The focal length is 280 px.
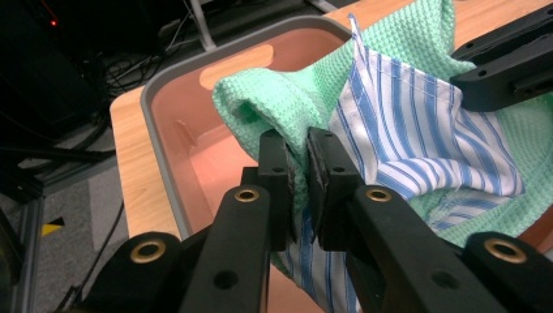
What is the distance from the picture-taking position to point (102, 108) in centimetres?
136.6

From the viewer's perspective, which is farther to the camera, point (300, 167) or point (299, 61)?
point (299, 61)

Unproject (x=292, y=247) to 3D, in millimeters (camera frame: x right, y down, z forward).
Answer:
(6, 31, 98)

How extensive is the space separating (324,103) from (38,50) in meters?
1.36

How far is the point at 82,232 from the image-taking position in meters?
1.06

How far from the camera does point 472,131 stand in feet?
0.43

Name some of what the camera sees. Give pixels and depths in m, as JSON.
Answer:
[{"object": "green waffle-weave towel", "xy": [286, 98], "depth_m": 0.106}, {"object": "blue-striped white cloth", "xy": [424, 136], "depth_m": 0.128}]

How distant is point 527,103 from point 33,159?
1.66m

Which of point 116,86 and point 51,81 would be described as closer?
point 51,81

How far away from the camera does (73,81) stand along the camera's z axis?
1.19m

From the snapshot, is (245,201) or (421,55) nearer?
(245,201)

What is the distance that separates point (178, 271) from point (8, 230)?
132.8 cm

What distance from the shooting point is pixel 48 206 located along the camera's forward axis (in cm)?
116.1

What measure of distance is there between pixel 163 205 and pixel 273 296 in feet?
0.45

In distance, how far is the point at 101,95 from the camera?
135.9 centimetres

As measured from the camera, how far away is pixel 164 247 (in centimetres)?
6.0

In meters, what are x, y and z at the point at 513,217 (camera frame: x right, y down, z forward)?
(0.121, 0.031, 0.144)

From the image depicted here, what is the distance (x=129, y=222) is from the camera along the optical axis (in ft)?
0.88
